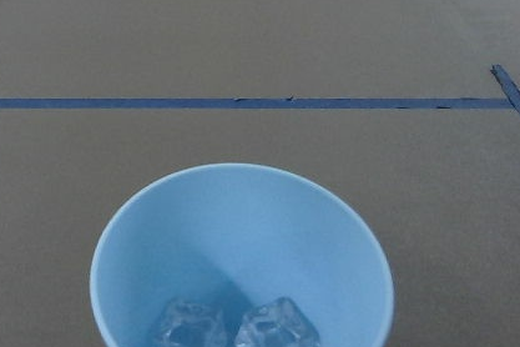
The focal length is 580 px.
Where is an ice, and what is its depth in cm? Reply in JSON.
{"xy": [276, 340], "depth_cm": 18.6}
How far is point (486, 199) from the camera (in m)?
0.283
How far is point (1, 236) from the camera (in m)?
0.271
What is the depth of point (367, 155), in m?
0.310
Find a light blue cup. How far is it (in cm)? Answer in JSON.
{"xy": [235, 237], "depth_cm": 19.1}
